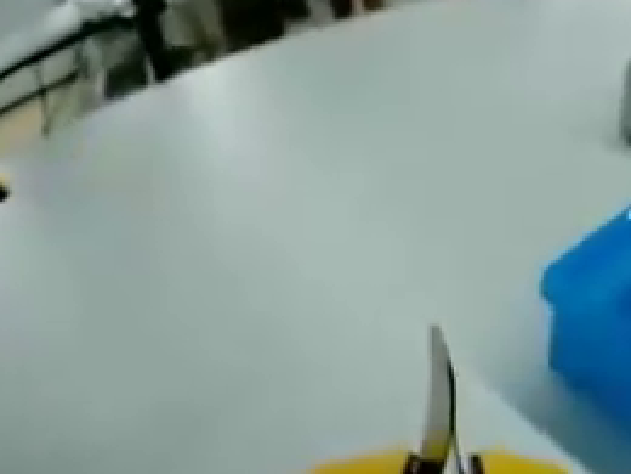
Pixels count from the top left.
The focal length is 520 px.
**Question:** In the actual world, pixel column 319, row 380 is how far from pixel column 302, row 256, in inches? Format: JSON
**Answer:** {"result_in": 3.7}

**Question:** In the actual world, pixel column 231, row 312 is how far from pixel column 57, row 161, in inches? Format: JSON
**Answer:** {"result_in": 14.6}

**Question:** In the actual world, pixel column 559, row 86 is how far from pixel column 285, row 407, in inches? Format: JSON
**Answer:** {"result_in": 15.5}

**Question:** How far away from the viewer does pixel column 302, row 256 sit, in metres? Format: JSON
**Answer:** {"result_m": 0.316}

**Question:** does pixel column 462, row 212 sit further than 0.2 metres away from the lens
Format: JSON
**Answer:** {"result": true}

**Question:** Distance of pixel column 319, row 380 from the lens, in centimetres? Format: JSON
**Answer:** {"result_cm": 24.0}

